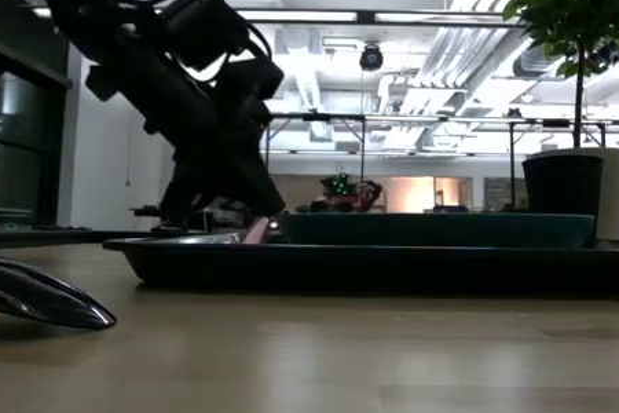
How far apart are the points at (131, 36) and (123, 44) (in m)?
0.018
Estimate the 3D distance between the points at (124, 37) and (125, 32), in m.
0.006
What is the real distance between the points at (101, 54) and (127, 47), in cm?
2.6
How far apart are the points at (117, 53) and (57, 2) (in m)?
0.063
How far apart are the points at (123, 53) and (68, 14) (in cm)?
5.6
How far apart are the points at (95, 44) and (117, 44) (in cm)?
1.9
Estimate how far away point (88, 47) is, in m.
0.422
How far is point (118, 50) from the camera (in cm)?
44.3
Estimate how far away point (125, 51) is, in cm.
45.7
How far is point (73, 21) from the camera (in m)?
0.415
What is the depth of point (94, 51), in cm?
43.0
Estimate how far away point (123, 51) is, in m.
0.452
